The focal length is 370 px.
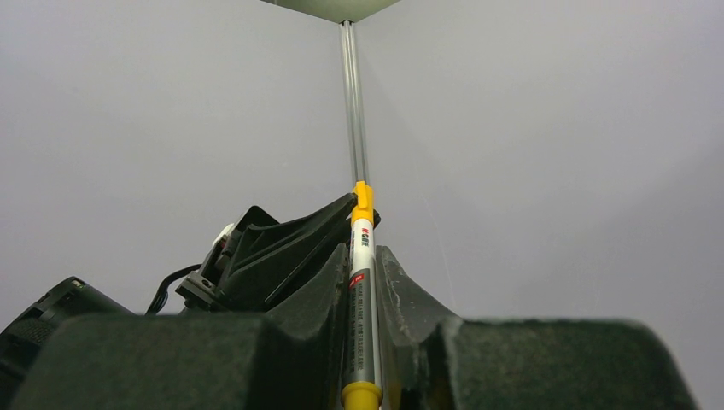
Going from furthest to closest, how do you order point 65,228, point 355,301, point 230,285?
point 65,228
point 230,285
point 355,301

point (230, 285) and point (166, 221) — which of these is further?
point (166, 221)

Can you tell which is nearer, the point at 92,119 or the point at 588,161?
the point at 92,119

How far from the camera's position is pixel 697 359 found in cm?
53.9

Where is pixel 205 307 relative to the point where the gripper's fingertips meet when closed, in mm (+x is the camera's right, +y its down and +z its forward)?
(-84, 33, 44)

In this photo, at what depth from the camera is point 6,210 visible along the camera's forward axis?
483mm

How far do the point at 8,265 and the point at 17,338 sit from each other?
15.43 inches

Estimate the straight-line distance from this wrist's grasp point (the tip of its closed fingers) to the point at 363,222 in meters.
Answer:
0.026

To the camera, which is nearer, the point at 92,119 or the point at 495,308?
the point at 92,119

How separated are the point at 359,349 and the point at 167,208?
61.8 cm

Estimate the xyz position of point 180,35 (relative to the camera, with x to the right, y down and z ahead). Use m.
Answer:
(-0.329, -0.309, 0.650)

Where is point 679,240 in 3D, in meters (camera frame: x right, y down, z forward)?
(0.465, 0.046, 0.541)

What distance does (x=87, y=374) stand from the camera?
31 millimetres

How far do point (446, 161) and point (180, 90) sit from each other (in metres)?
0.528

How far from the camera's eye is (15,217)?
48.9 cm

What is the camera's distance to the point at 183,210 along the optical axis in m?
0.638

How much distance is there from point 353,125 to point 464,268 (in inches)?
17.15

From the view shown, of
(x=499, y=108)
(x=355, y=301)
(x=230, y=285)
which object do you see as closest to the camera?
(x=355, y=301)

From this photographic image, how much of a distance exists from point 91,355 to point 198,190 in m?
0.686

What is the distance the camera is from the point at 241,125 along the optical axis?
723 mm

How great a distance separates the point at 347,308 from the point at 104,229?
588 mm

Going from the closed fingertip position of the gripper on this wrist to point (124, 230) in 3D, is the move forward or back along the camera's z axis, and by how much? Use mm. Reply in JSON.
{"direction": "forward", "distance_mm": 426}

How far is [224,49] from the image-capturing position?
2.317ft

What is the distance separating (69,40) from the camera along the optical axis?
1.779ft

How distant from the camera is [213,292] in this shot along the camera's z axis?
0.649 ft

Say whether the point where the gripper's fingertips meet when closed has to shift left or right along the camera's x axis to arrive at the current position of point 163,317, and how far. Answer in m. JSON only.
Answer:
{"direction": "left", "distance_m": 0.018}

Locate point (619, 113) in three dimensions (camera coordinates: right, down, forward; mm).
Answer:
(402, -152, 578)
